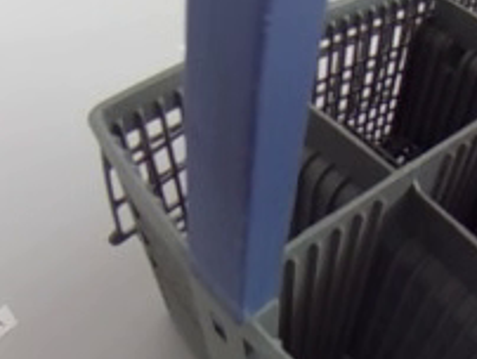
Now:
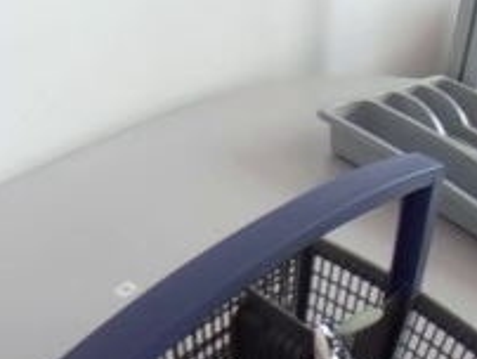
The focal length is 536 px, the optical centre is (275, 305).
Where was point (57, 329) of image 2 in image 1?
[105, 91]
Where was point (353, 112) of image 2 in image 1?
out of view
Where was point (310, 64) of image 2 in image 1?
out of view
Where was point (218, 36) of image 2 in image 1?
out of view
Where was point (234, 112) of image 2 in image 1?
out of view
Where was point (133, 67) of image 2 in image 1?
out of view
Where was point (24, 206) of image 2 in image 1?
out of view
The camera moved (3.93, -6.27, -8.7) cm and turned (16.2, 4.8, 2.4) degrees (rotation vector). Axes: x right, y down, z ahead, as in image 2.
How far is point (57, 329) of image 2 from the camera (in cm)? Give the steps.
In image 1: (105, 91)
Lens distortion: too large to triangulate
Estimated depth: about 42.6 cm
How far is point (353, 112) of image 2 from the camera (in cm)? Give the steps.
In image 1: out of view, so can't triangulate
Estimated depth: about 64.2 cm
